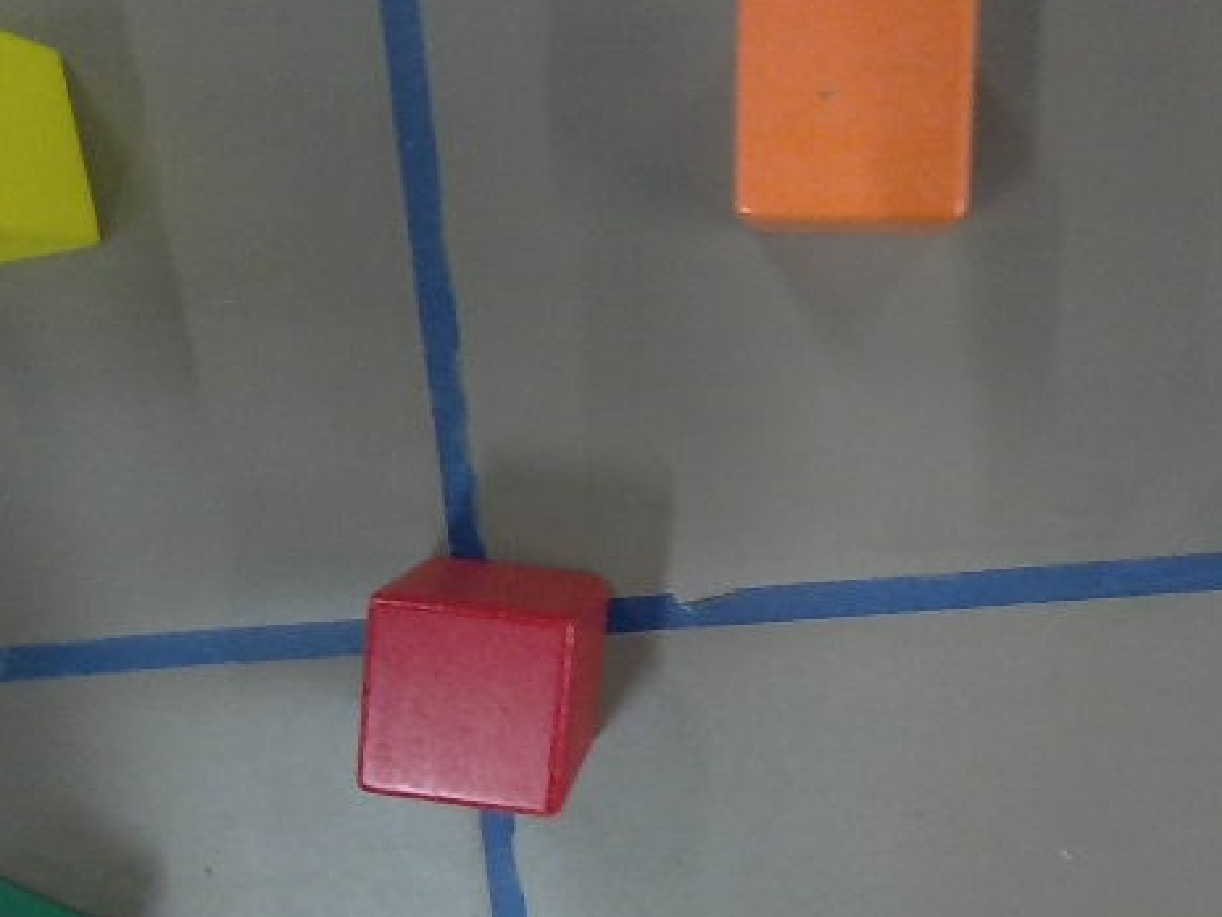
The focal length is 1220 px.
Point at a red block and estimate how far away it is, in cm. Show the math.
Pixel: (480, 694)
Edges: (469, 804), (493, 566)
Apparent span = sqrt((493 - 469)**2 + (804 - 566)**2) = 239 px
Actual span ~ 6.1 cm
Distance = focal length * actual span / apparent span = 1220 * 6.1 / 239 = 31.1 cm
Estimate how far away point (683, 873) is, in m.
0.343
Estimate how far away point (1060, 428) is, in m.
0.313
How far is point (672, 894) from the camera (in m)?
0.344
